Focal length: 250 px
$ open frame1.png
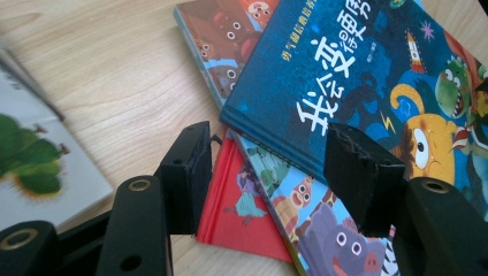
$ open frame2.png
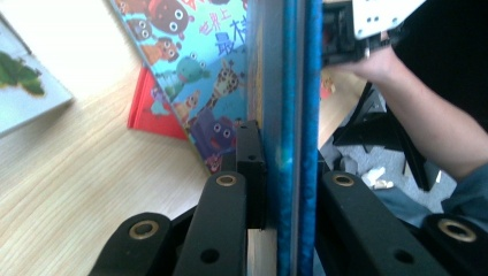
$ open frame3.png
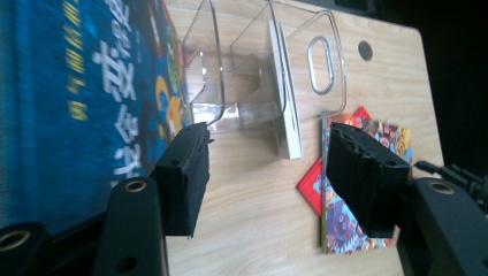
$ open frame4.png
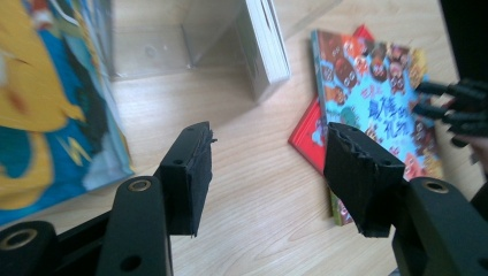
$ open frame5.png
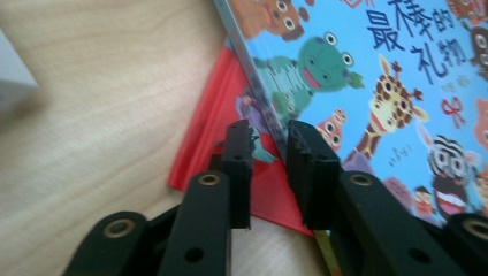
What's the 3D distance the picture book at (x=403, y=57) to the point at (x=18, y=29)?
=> 0.200 metres
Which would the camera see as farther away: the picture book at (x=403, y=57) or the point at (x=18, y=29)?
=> The picture book at (x=403, y=57)
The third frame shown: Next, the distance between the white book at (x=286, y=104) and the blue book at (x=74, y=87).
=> 0.234 metres
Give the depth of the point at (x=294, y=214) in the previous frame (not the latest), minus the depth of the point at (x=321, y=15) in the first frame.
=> 0.105 metres
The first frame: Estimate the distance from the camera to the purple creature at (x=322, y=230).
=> 0.177 metres
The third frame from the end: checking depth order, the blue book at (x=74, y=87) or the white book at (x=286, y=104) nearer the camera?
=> The blue book
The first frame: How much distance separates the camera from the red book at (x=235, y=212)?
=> 0.166 metres
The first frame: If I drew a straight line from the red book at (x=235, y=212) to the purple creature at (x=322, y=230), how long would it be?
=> 0.065 metres
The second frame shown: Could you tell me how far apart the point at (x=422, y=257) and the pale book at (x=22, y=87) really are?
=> 0.267 metres
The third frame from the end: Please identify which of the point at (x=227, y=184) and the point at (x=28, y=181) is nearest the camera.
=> The point at (x=28, y=181)
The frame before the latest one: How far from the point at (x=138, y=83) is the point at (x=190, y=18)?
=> 0.084 metres
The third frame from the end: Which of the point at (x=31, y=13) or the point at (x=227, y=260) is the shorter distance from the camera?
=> The point at (x=31, y=13)
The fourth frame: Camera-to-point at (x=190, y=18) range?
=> 0.249 metres
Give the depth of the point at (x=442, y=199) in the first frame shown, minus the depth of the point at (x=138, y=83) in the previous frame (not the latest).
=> -0.176 metres
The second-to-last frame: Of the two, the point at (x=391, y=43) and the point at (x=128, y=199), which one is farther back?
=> The point at (x=391, y=43)
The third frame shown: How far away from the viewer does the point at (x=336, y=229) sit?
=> 0.445 metres
